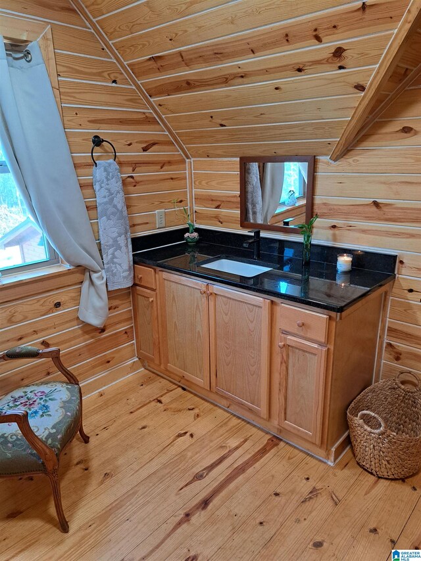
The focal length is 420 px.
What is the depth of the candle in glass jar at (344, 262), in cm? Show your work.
Endpoints: (344, 253), (344, 272)
True span ≈ 10.0 cm
Span in the image = 272 − 253 = 19 px
Depth = focal length × true span ÷ span in the image = 420 × 10.0 ÷ 19 = 221.1 cm
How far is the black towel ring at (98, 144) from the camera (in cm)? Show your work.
Endpoints: (96, 135), (96, 166)
True span ≈ 18.0 cm
Span in the image = 166 − 135 = 31 px
Depth = focal length × true span ÷ span in the image = 420 × 18.0 ÷ 31 = 243.9 cm
